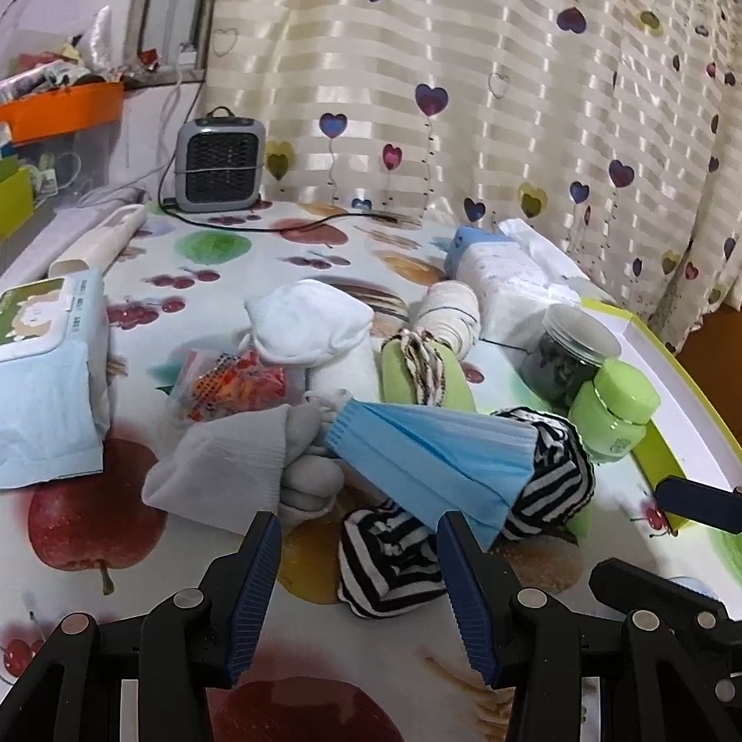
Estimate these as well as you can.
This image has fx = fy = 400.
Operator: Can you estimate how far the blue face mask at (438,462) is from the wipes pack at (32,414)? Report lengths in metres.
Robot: I'd say 0.182 meters.
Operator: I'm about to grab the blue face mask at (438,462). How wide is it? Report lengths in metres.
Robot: 0.044 meters wide.
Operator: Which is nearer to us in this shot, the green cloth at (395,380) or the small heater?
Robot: The closer one is the green cloth.
